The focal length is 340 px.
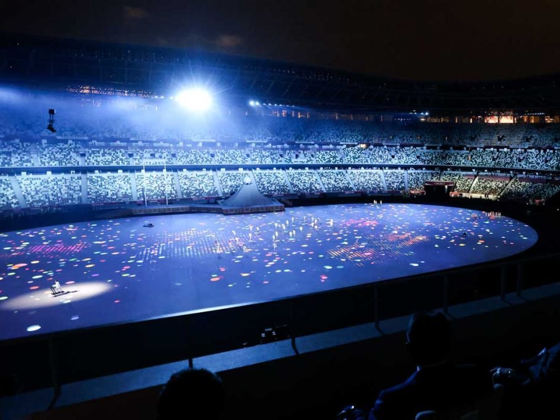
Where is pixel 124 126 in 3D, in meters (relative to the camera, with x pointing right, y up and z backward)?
(-21.33, 11.48, -47.66)

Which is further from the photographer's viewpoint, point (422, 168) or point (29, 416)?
point (422, 168)

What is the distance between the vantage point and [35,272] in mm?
16279

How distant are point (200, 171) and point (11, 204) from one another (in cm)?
2030

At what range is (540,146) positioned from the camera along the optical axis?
48.2 metres

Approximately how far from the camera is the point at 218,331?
368 inches

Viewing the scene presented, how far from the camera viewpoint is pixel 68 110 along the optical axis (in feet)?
149

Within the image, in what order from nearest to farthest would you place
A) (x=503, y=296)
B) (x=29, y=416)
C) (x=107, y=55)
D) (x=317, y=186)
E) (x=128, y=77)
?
(x=29, y=416)
(x=503, y=296)
(x=107, y=55)
(x=128, y=77)
(x=317, y=186)

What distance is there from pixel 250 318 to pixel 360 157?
49.1 m

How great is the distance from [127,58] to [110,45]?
2.11 metres

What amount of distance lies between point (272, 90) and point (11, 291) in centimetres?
4065

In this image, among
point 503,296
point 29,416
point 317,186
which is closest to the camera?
point 29,416

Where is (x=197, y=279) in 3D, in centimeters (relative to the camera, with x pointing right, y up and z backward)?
(-361, -303, -1506)

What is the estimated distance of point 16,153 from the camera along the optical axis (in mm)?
38356

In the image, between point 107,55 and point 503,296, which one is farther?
point 107,55

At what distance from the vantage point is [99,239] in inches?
909

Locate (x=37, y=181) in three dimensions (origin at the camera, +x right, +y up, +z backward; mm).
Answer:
(-25965, 3087, -37303)

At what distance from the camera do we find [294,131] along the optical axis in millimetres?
57654

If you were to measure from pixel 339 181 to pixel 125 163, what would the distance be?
29073 mm

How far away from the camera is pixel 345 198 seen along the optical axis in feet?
144

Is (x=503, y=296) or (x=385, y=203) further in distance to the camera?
(x=385, y=203)

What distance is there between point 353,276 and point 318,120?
1964 inches

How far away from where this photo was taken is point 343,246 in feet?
67.0
